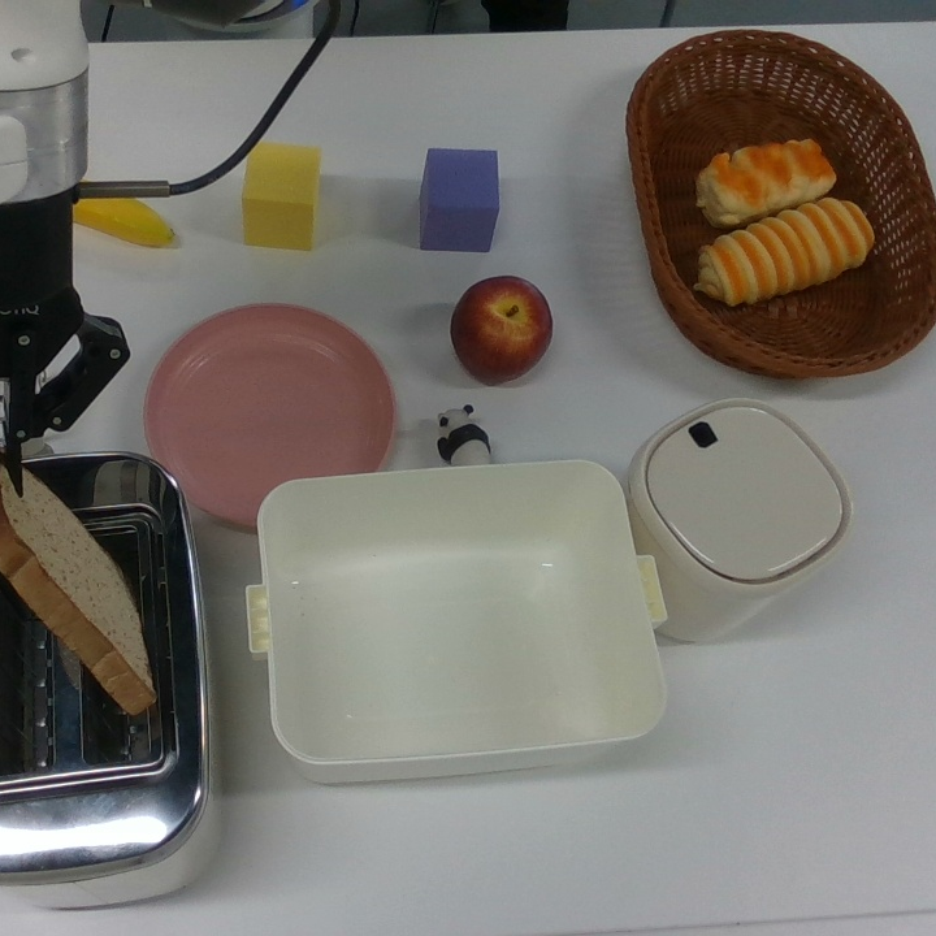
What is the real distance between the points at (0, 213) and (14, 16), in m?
0.09
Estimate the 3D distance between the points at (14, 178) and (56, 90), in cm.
3.9
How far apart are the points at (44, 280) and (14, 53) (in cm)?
10.4
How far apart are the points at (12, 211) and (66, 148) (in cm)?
3.7
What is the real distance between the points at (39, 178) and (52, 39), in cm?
5.5
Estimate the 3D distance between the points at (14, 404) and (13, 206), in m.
0.10
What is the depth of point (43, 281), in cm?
51.3
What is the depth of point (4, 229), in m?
0.49
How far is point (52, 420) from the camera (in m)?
0.58
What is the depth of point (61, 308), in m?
0.55
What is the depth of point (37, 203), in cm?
50.3
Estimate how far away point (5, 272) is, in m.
0.50
